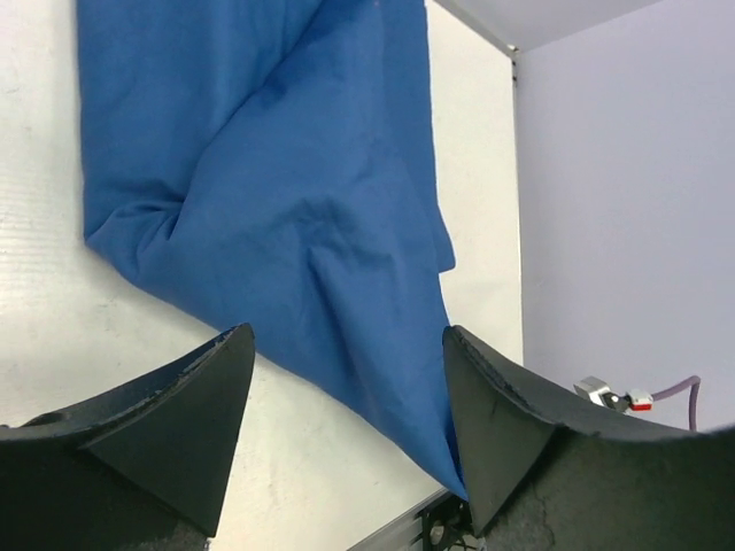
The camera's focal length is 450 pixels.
Could you estimate how far pixel (665, 74) is from the camera (inches)? Leave out the unit. 29.0
How far is pixel (616, 374) away from pixel (665, 74) (inches)? Leave out the unit. 20.3
How much extra distance from the camera does pixel (458, 207) have compared with pixel (327, 534) (inches)? Leave out the unit. 8.2
Tell me the distance from the viewpoint to pixel (315, 187). Measure in inches. Leave out the unit. 12.9
Compute the depth of pixel (416, 396) in camera coordinates. Measure in inches. Leave out the unit. 17.0
how far away is pixel (400, 501) from the camera in this shot
Measure in inches. Leave out the unit. 22.0
I'm wondering how far pixel (458, 207) is from pixel (400, 501). Measure in inches. Leave out the unit. 16.3
